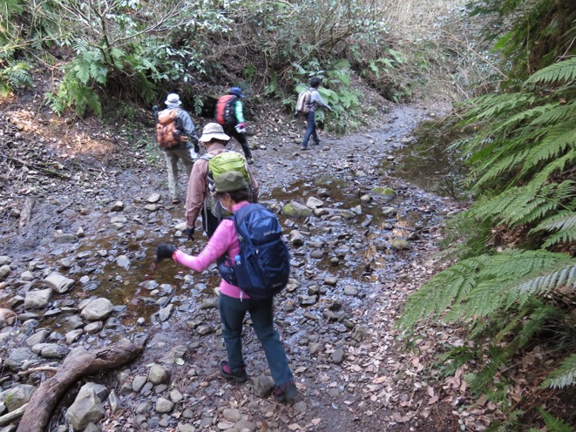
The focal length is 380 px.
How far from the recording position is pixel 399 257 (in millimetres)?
5373

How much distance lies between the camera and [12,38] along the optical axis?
7.85 m

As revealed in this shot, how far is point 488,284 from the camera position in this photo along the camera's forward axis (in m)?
2.06

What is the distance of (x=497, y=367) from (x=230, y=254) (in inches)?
79.8

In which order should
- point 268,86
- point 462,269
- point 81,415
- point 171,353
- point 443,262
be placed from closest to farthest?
point 462,269
point 81,415
point 171,353
point 443,262
point 268,86

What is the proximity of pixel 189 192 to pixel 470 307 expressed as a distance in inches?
126

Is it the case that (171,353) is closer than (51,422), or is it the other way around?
(51,422)

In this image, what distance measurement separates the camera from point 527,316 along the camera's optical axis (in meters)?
2.70

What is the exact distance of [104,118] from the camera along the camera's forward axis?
8.59 m

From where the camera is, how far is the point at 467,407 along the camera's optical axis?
2.70 meters

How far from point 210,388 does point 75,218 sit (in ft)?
14.1

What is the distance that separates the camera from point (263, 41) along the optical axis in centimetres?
1171

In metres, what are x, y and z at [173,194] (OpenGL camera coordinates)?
(-2.08, 0.40, -7.00)

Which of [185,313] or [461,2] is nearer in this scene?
[185,313]

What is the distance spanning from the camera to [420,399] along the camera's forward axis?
9.87 ft

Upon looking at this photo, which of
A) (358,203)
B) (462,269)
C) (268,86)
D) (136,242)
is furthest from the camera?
(268,86)

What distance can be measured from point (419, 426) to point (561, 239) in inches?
66.7

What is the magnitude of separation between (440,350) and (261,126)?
8869mm

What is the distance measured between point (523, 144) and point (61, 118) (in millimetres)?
8352

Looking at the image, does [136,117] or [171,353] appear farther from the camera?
[136,117]

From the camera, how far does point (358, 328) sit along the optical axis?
4.04m

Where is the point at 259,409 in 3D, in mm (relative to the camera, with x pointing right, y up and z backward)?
(-237, -1617, -3254)

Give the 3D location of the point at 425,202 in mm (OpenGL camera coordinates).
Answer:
(2595, 260, -7057)
